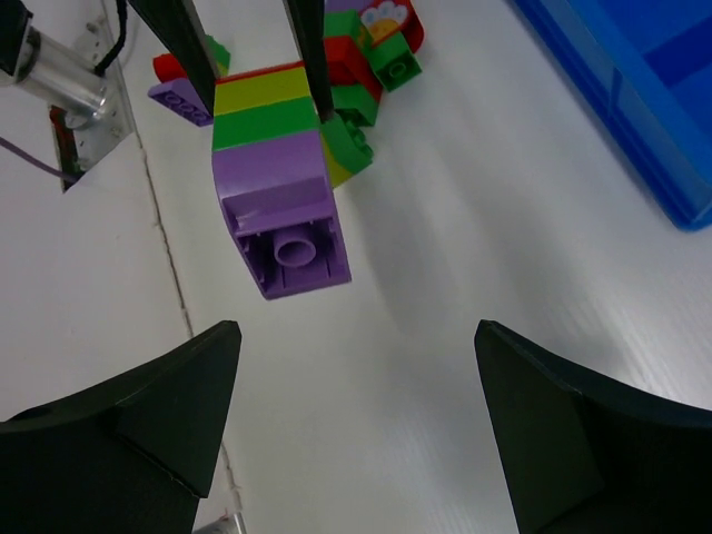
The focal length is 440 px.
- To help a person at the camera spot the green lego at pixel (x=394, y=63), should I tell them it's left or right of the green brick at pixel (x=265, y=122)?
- Right.
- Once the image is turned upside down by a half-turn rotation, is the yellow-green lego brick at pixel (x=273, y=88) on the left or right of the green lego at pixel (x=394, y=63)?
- Right.
